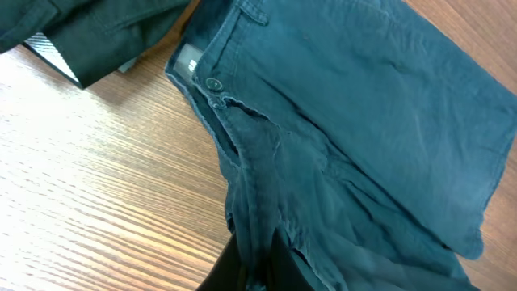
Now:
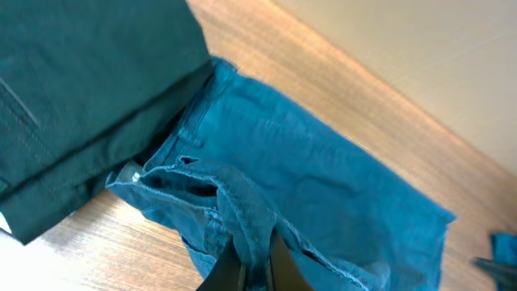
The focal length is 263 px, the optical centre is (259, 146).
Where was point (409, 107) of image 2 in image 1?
out of view
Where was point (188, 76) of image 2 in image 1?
out of view
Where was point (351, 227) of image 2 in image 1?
[416, 122]
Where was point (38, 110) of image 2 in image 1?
out of view
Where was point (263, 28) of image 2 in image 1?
out of view
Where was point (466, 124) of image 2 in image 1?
out of view
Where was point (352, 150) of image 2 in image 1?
[430, 35]
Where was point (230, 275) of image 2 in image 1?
on the gripper
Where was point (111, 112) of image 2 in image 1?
out of view
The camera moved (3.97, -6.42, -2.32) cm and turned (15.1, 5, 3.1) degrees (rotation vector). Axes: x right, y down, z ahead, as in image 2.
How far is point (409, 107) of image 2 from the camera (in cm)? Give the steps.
In image 1: out of view, so can't triangulate
Depth by eye ≈ 48.9 cm
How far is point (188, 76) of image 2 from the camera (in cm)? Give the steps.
In image 1: out of view, so can't triangulate
Depth by eye ≈ 27.6 cm
